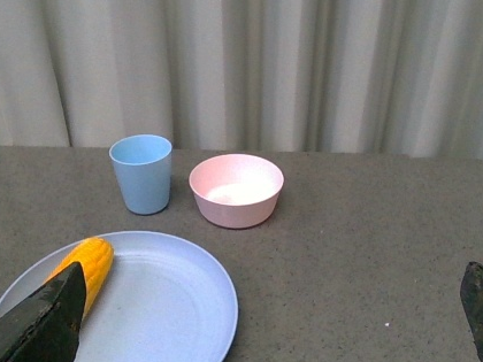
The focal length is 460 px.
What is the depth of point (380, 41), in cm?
64.9
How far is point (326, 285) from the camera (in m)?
0.475
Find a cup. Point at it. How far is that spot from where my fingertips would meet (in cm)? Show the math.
Where the fingertips would meet: at (262, 274), depth ≈ 10.0 cm
Cup: at (146, 148), depth ≈ 61.0 cm
Ahead = object depth - fingertip depth = 61.0 - 10.0 = 51.0 cm
Right of the fingertips ≈ -11.5 cm
Down from the fingertips ≈ -5.2 cm
Straight-line distance = √(ahead² + right² + down²) = √(51.0² + (-11.5)² + (-5.2)²) = 52.5 cm
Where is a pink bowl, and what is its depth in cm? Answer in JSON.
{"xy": [235, 187], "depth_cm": 63.5}
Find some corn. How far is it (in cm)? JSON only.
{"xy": [94, 252], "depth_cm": 46.9}
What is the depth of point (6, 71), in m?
0.679
